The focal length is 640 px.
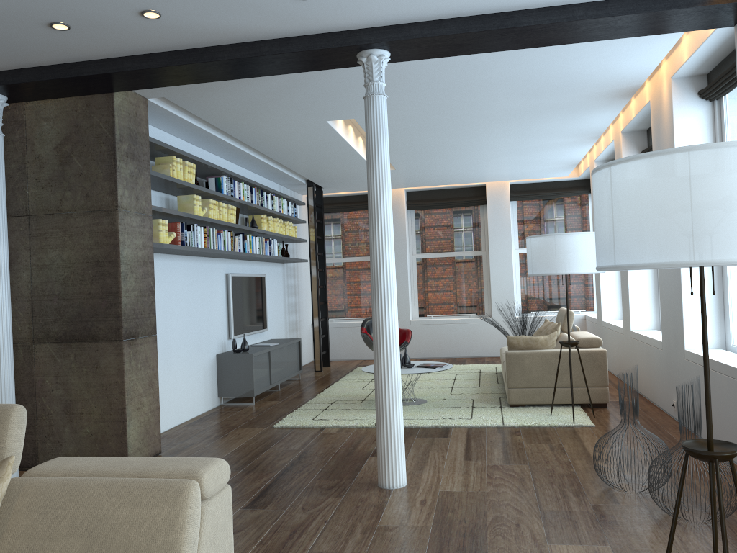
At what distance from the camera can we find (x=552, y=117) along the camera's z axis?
6.64 meters

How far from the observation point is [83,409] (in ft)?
16.2

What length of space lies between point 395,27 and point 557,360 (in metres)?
3.86

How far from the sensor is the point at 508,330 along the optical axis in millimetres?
10990

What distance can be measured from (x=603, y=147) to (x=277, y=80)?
5204mm

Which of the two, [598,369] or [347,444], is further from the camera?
[598,369]

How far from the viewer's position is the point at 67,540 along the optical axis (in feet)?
7.11

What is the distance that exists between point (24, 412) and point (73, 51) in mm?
2793

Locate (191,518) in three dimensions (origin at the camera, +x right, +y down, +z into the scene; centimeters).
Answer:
(-60, 82, 217)

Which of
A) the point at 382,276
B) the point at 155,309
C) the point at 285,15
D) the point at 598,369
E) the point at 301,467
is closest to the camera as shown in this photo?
the point at 285,15

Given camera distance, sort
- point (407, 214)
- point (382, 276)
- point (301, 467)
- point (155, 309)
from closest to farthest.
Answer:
point (382, 276) → point (301, 467) → point (155, 309) → point (407, 214)

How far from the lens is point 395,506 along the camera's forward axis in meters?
3.86

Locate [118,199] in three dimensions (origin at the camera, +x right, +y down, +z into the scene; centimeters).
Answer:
(-192, -59, 490)

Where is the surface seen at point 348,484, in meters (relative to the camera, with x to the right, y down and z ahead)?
(-0.13, 1.41, 4.33)

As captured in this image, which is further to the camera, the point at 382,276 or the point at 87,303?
the point at 87,303

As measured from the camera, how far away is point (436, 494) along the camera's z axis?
4043mm

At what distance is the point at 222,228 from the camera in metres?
7.29

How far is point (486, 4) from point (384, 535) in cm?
311

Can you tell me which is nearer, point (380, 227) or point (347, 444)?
point (380, 227)

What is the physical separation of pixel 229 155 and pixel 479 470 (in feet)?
16.5

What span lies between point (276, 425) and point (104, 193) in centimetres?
270

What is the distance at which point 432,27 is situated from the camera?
4038 mm

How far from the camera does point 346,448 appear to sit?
5.29 m
